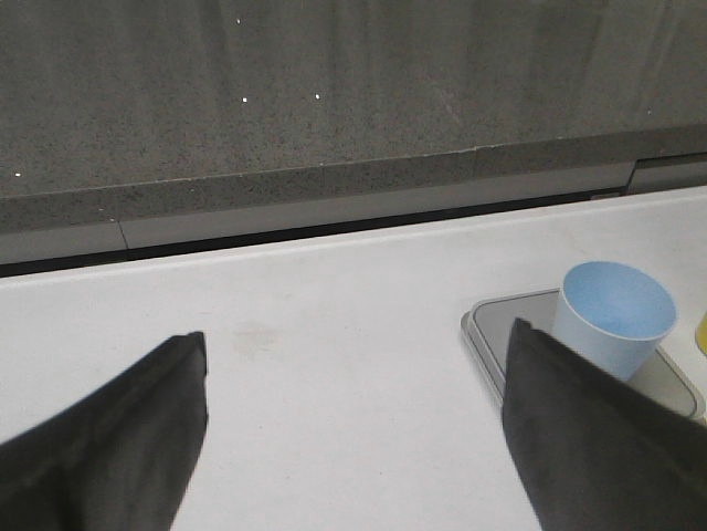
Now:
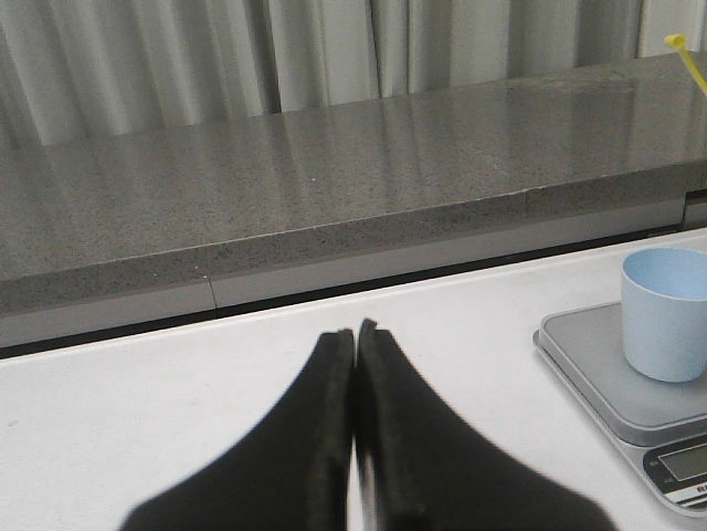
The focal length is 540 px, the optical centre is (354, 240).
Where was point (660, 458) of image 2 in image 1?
hidden
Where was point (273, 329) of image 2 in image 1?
[190, 281]
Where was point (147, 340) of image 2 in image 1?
[46, 283]
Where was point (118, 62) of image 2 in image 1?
out of view
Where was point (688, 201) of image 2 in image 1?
[637, 166]
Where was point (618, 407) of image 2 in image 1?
hidden
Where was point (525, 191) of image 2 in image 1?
[476, 149]
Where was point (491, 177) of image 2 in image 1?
[442, 124]
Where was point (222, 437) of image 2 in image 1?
hidden
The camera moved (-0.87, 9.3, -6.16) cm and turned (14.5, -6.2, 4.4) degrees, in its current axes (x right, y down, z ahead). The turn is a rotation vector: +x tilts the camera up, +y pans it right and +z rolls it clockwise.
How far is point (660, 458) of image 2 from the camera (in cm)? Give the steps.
Match in image 1: hidden, so can't triangulate
Depth by eye ≈ 37.8 cm
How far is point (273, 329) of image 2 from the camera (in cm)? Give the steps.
Match in image 1: (190, 281)
Lens distortion: small
Corrected for the turn = (190, 281) rotated by (-14.5, 6.2, -4.4) degrees = (254, 432)
Parallax in y = 432 - 329 = 103 px
Pixels from centre = 432 - 240 = 192 px
Depth = (focal length * move down - pixels from centre * move ahead) / parallax = (540 * 9.3 - 192 * (-6.16)) / 103 = (5022 - (-1182.72)) / 103 = 6204.72 / 103 = 60.2 cm
